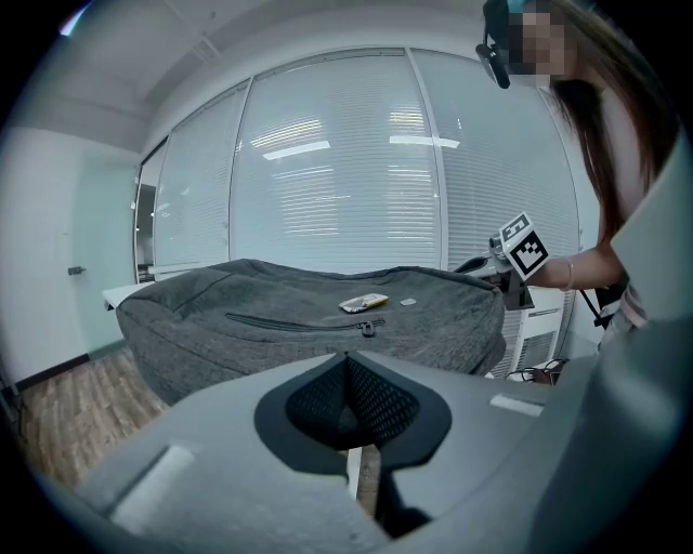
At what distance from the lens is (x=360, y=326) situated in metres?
0.167

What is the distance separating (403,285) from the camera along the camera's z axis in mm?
308

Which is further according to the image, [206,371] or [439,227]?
[439,227]

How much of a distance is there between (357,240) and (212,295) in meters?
0.625

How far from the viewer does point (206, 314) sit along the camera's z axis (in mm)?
132

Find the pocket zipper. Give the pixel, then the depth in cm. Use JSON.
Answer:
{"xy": [299, 327], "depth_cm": 16.2}

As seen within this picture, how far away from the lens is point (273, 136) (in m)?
0.706

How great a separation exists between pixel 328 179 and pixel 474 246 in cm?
74.6

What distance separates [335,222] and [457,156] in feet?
2.222

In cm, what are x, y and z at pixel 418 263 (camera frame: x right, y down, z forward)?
(32.4, -5.0, 68.9)

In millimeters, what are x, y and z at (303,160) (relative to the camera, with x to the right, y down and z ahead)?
(-210, -570, 704)

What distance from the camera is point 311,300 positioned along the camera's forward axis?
0.781 feet

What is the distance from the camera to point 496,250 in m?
0.222

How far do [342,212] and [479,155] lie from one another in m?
0.754

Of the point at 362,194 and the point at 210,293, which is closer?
the point at 210,293

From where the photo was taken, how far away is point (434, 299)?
8.43 inches

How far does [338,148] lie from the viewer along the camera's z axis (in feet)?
2.206

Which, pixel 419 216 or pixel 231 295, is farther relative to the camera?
pixel 419 216
